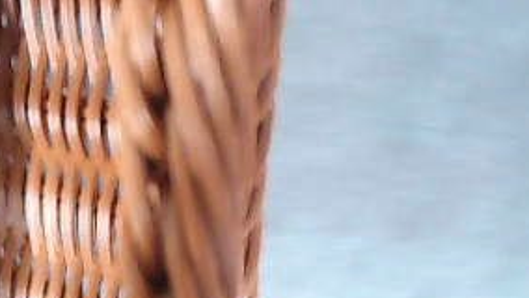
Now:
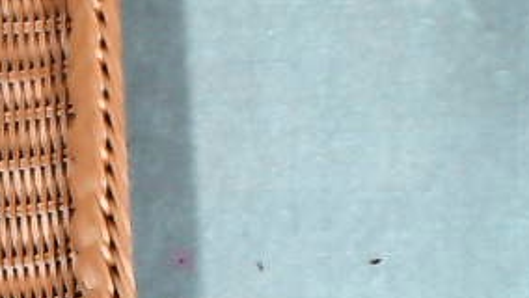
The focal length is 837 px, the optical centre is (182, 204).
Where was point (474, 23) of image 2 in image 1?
out of view
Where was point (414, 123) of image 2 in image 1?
out of view
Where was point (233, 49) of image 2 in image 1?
out of view
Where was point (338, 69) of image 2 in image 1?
out of view
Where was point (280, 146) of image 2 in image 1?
out of view
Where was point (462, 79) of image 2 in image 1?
out of view
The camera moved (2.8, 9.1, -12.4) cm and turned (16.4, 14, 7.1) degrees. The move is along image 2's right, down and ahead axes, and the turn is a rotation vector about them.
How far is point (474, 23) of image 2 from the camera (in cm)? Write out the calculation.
Match in image 1: out of view, so can't triangulate
Estimated depth ~ 39.6 cm
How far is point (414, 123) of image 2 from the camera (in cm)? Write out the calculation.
Match in image 1: out of view, so can't triangulate
Estimated depth ~ 39.5 cm
